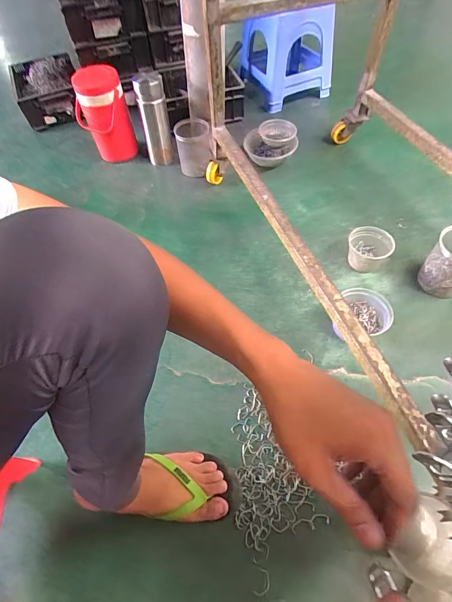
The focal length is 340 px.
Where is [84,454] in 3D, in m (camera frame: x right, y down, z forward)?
(-0.162, 0.175, 0.390)

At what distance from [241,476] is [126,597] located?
245 mm

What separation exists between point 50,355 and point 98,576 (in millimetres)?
518

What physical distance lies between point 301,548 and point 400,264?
26.00 inches

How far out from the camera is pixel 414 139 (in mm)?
917

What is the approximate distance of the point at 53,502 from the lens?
60.4 cm

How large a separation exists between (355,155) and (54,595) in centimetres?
131.6

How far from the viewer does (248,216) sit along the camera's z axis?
0.975 m

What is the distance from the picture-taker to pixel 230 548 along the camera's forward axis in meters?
0.557

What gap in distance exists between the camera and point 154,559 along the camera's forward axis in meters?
0.554

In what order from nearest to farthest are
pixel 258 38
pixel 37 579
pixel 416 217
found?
pixel 37 579
pixel 416 217
pixel 258 38

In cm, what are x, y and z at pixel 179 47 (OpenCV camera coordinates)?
(-16.3, -88.8, 119.5)

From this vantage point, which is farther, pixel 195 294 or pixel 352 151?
pixel 352 151

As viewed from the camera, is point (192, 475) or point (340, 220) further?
point (340, 220)

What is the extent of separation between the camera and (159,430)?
0.666 meters

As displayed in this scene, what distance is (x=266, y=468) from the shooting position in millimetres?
613

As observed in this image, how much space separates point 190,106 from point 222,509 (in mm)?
1132

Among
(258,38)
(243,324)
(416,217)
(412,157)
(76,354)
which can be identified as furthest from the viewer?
(258,38)

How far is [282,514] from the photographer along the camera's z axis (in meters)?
0.578

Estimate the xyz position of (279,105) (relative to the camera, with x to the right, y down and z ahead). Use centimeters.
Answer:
(20.5, -74.4, 129.5)

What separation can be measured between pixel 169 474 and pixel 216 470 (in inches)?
3.20

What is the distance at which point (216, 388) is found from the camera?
2.317ft

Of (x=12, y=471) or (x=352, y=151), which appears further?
(x=352, y=151)
